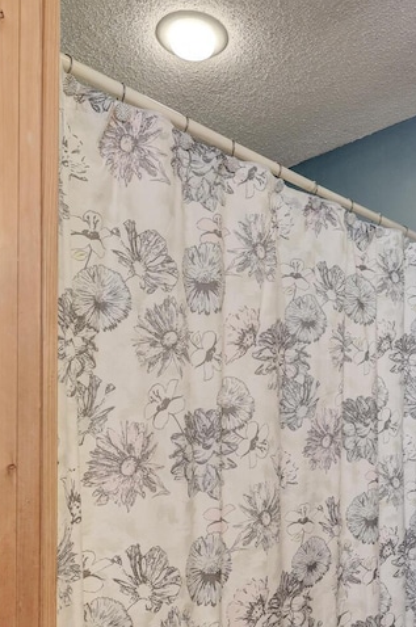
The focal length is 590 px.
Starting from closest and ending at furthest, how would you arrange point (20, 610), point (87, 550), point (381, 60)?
point (20, 610) < point (87, 550) < point (381, 60)

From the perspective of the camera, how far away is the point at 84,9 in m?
1.68

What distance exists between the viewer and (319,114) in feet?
7.06

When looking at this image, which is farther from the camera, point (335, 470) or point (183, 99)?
point (183, 99)

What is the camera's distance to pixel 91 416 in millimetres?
1070

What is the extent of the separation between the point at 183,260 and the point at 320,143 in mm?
1326

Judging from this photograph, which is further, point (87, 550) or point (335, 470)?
point (335, 470)

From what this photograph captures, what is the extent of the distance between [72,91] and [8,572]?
834 millimetres

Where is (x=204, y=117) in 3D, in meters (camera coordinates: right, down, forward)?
(0.00, -0.65, 2.21)

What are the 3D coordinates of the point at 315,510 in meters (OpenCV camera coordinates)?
(0.28, 0.52, 1.46)

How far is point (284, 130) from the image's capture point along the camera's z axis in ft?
7.48

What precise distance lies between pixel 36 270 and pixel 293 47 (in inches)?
51.4

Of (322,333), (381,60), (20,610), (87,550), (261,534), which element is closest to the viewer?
(20,610)

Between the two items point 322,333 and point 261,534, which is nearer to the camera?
point 261,534

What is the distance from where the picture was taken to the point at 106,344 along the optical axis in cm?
111

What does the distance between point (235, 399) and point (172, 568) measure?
0.39 meters

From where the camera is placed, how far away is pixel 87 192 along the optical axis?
114 centimetres

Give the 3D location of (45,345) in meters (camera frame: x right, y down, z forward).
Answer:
(-0.20, 0.04, 0.75)

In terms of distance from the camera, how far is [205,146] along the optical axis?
139 cm

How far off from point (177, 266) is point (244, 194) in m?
0.28

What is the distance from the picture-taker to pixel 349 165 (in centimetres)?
234

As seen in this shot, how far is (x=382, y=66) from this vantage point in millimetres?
1859

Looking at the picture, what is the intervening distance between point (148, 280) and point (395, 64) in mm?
1142
